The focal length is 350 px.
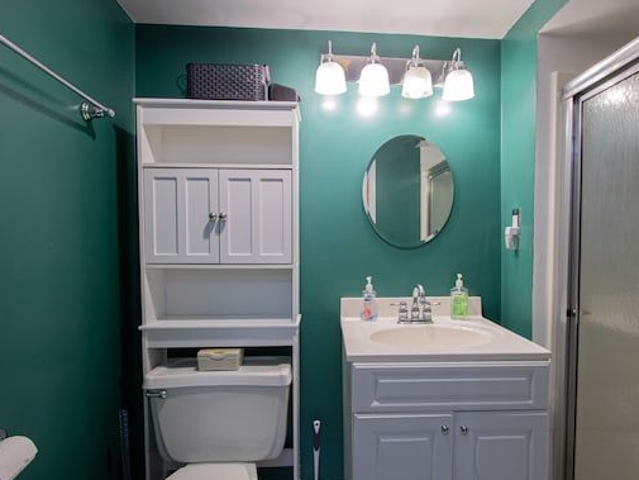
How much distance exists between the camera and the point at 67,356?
1.17 m

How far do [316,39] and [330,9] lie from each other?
6.6 inches

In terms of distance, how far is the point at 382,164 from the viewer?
1.65 meters

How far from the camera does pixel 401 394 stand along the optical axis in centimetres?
113

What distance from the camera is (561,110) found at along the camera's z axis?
4.59 ft

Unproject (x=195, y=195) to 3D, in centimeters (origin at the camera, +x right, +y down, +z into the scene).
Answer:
(-49, -17, 142)

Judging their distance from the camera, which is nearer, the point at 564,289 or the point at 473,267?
the point at 564,289

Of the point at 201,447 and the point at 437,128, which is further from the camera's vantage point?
the point at 437,128

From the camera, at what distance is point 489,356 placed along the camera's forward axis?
113 cm

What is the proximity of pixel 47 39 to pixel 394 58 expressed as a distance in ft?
4.25

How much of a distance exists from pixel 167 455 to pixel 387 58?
6.34 ft

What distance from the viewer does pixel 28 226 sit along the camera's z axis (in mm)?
1019

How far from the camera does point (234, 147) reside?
5.28 ft

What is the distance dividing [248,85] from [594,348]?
170cm

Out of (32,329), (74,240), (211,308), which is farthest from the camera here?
(211,308)

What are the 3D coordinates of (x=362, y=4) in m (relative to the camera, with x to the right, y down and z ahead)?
(0.18, -0.96, 1.45)

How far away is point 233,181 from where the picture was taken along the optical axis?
56.1 inches

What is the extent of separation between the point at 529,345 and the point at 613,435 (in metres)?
0.42

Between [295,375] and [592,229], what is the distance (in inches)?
51.4

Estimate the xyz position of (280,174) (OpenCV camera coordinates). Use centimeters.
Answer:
(-15, -26, 142)

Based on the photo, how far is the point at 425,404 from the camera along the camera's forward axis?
1131mm

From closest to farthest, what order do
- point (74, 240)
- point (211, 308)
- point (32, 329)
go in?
point (32, 329) → point (74, 240) → point (211, 308)

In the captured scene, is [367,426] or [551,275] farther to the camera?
[551,275]
